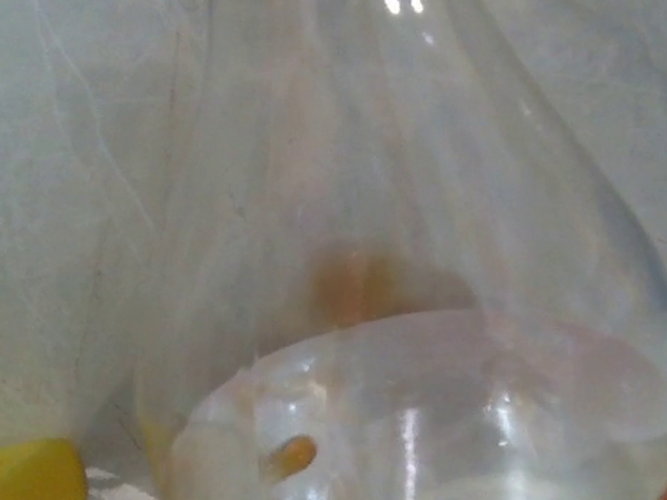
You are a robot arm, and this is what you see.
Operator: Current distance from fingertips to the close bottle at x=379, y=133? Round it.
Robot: roughly 2 in
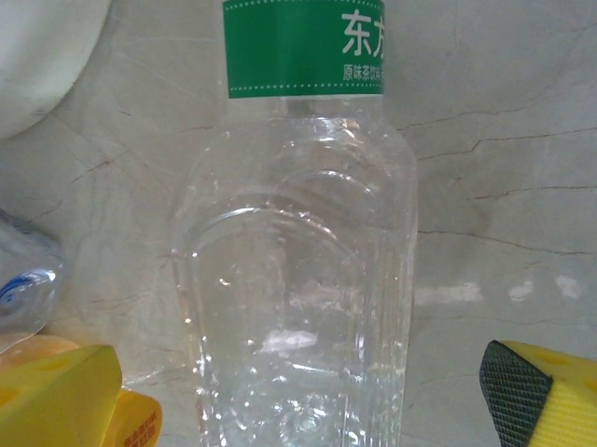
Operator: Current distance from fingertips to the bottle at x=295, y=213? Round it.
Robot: roughly 2 in
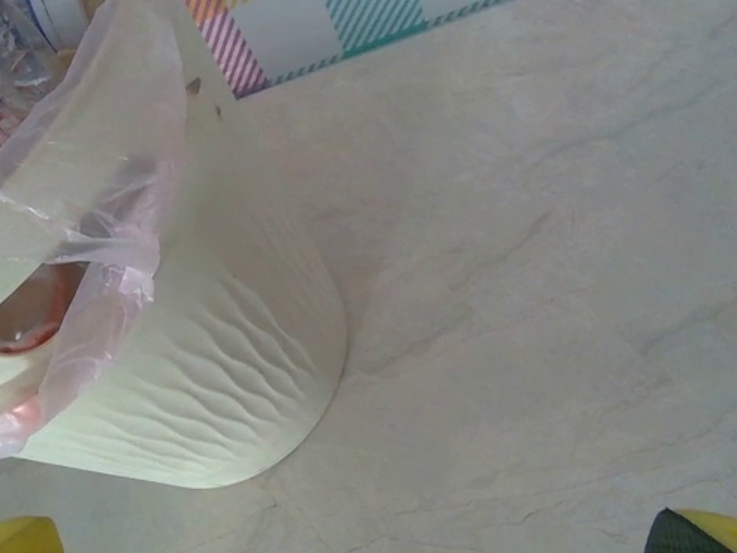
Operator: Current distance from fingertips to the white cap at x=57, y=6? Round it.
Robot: roughly 10 in
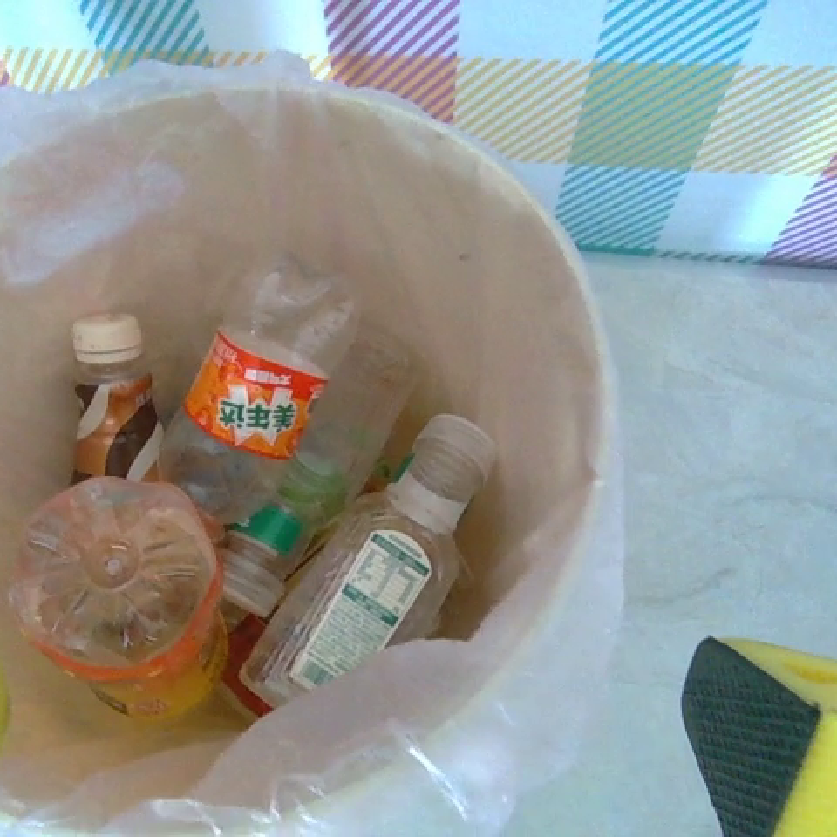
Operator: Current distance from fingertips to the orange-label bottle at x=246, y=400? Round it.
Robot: roughly 8 in
